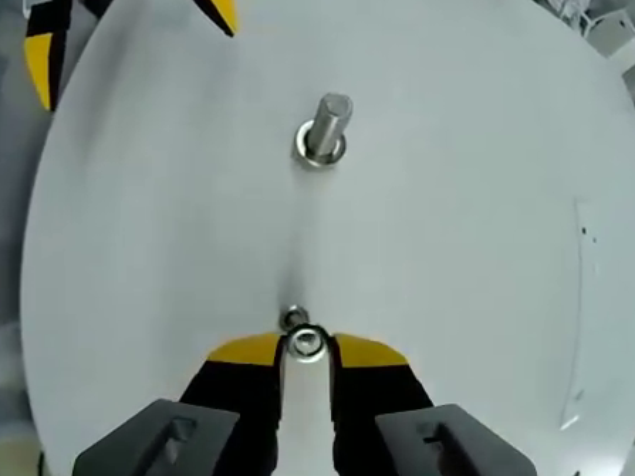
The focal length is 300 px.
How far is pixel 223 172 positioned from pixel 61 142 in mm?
156

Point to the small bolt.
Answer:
(294, 317)

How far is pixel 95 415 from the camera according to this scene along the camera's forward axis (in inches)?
6.25

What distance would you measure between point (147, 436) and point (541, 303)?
0.327 m

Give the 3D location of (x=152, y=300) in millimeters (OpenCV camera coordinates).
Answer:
(-111, 46, 182)

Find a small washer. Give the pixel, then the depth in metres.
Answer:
(306,343), 0.132 metres

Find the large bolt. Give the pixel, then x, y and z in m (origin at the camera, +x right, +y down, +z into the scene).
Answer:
[324,130], at (0.005, -0.062, 0.166)

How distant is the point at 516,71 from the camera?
0.281m

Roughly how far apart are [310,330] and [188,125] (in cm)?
17.1

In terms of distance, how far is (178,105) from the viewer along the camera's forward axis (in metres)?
0.201

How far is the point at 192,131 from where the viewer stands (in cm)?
20.1

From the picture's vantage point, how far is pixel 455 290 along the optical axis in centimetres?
22.1

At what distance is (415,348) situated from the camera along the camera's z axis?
0.210 m

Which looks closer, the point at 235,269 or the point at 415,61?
the point at 235,269

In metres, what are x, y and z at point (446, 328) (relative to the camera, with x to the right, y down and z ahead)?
(0.102, 0.073, 0.216)

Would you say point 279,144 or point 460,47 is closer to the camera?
point 279,144

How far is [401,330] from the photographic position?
0.687 feet

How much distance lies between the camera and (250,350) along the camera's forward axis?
9.0 cm

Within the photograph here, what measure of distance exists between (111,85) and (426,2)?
0.367 m

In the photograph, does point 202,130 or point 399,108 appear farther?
point 399,108
